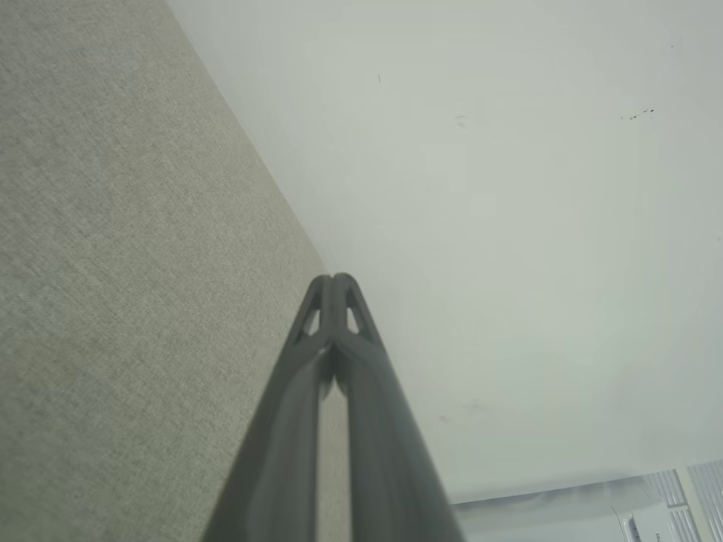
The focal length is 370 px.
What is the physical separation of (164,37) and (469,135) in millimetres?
433

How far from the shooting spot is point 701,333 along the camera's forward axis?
0.78 metres

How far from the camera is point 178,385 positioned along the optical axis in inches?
7.53

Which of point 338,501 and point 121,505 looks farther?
point 338,501

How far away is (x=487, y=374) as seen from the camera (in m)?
0.89

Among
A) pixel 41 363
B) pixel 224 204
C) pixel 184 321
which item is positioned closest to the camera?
pixel 41 363

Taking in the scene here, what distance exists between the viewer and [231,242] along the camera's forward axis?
0.27 meters

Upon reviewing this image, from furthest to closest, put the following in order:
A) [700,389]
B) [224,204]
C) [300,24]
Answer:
[700,389], [300,24], [224,204]

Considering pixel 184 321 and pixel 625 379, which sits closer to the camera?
pixel 184 321

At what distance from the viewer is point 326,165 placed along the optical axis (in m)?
0.60

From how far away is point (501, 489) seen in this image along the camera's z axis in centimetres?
122.6

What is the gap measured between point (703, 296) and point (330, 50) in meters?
0.84

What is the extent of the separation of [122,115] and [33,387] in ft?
0.52

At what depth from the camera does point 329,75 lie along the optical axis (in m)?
0.52

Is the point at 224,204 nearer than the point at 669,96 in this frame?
Yes

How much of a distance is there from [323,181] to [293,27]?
8.87 inches

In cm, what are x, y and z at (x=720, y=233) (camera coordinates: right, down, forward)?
(64.4, -6.7, 65.0)

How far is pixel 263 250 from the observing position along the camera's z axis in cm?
31.5

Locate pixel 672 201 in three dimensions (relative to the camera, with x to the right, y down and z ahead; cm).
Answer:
(52.8, -11.9, 61.9)

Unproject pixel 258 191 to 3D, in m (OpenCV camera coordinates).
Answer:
(-0.099, -0.077, 0.349)

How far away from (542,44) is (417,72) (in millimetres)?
173

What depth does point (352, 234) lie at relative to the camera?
0.67 m

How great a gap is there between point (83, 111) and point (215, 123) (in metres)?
0.14
